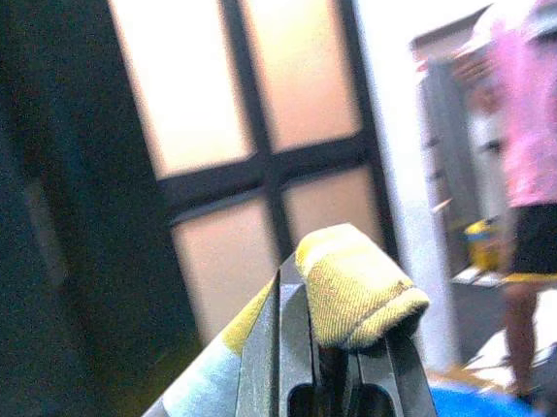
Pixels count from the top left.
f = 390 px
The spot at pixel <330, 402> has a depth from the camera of 0.072 m.
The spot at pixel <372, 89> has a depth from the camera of 1.000 m.
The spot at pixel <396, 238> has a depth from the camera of 1.013 m.
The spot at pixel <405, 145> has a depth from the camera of 1.064 m.
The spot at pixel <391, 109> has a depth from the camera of 1.041 m.
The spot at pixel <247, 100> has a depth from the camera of 0.807 m.
